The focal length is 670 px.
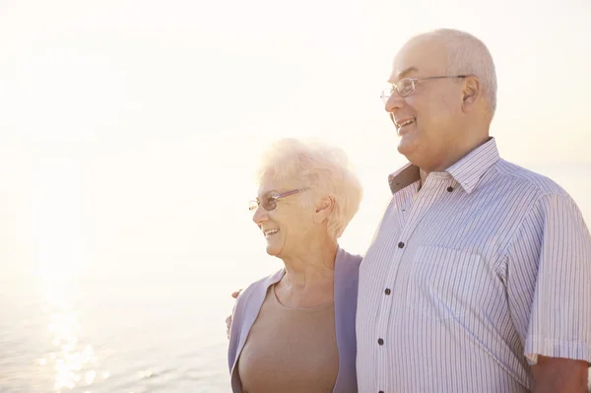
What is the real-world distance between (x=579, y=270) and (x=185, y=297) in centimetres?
899

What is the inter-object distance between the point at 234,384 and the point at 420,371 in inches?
51.9

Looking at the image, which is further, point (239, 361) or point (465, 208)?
point (239, 361)

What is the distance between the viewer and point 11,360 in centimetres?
778

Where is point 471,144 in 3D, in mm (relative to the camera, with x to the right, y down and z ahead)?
(694, -206, 2654)

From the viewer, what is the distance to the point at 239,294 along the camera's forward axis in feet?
12.3

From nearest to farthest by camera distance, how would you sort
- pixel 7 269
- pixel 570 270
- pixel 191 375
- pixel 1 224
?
pixel 570 270 < pixel 191 375 < pixel 7 269 < pixel 1 224

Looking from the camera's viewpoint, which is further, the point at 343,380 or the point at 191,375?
the point at 191,375

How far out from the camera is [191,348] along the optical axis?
8398 millimetres

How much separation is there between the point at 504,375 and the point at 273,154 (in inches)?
64.6

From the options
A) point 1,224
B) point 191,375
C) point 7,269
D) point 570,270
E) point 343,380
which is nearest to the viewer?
point 570,270

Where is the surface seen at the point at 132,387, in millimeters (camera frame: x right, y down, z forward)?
(-1732, 2030, 7148)

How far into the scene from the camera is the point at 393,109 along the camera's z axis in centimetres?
275

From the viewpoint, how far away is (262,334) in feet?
11.3

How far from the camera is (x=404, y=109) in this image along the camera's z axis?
2.71 meters

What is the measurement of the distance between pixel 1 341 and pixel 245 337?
615 cm

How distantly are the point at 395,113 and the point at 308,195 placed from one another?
34.3 inches

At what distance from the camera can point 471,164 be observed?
255cm

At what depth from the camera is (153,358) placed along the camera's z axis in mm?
8047

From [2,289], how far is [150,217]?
38.5 ft

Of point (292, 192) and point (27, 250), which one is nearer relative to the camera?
point (292, 192)

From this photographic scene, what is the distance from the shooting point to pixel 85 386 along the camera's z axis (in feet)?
23.7

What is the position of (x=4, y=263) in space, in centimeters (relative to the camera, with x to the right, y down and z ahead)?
(-624, 144, 1443)
